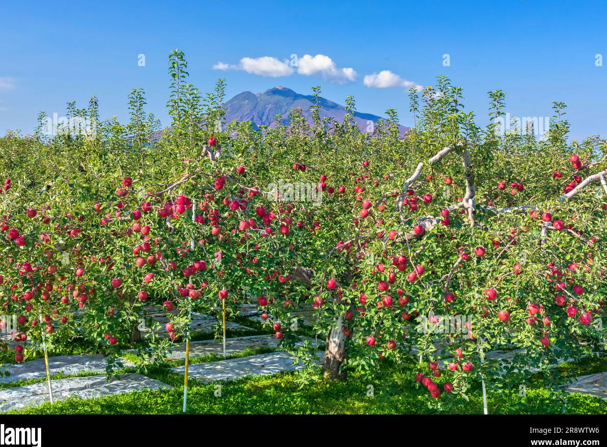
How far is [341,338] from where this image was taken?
931cm

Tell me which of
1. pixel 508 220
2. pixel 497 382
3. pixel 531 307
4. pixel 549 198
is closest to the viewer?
pixel 531 307

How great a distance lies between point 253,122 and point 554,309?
20.1 ft

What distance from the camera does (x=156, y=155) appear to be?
1423 centimetres

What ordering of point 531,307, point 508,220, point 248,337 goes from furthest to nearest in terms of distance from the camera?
point 248,337 > point 508,220 > point 531,307

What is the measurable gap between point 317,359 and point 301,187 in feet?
11.7

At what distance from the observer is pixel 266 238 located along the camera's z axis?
20.5 ft

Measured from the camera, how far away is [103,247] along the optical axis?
6.95 meters

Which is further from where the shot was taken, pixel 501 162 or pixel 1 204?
pixel 501 162

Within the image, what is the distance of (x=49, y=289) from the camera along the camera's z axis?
6.95 m

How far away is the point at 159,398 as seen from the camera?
816 cm

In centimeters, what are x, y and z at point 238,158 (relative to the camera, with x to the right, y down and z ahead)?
(-85, -84, 637)

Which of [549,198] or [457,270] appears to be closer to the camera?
[457,270]

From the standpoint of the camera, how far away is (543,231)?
6.10 meters

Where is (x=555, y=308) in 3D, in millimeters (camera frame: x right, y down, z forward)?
(3147, 1059, 6214)

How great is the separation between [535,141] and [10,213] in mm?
14833

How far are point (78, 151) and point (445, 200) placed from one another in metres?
8.19

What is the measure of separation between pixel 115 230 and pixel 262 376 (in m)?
4.56

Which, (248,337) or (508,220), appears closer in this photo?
(508,220)

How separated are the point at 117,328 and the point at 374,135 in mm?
16018

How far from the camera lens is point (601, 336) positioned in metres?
5.66

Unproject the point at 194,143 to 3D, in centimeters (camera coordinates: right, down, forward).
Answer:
(-179, -130, 799)

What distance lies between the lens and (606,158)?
26.6ft
